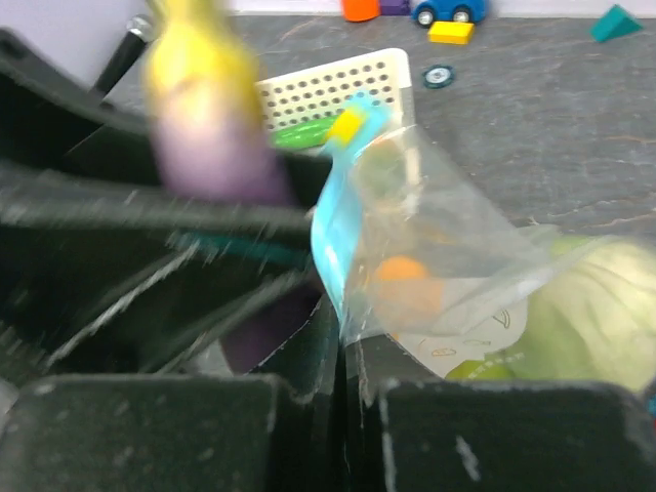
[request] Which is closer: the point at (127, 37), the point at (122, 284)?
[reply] point at (122, 284)
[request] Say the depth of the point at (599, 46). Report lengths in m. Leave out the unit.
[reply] 0.480
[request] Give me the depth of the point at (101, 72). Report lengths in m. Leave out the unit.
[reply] 0.829
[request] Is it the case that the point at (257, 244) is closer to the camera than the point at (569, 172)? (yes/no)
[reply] Yes
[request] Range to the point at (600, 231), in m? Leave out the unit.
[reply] 0.376
